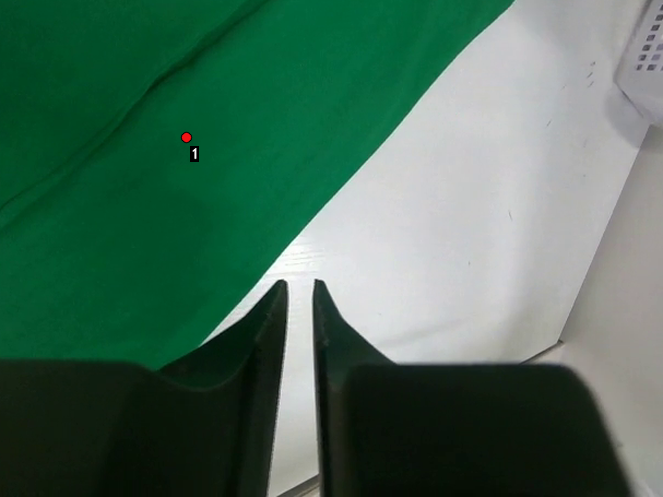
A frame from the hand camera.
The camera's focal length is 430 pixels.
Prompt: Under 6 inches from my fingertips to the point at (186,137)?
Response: yes

